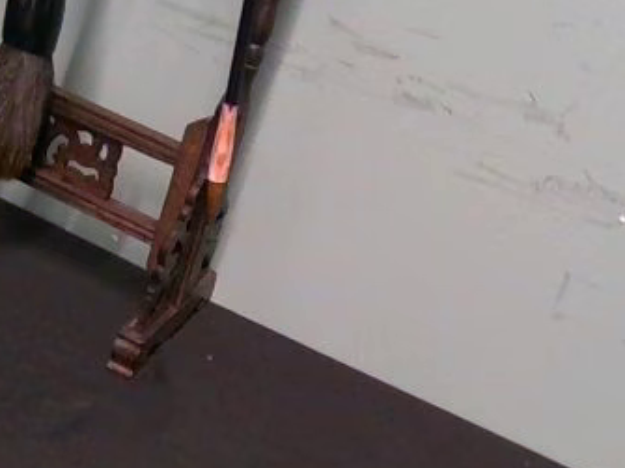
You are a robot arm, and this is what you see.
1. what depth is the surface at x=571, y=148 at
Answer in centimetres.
36.0 cm
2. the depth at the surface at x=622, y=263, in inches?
14.5 in
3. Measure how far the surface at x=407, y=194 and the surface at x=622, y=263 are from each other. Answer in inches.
4.5 in
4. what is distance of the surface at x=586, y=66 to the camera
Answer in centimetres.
34.7 cm
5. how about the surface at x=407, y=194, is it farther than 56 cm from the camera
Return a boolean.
false
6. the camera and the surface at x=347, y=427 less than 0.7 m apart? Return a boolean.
true
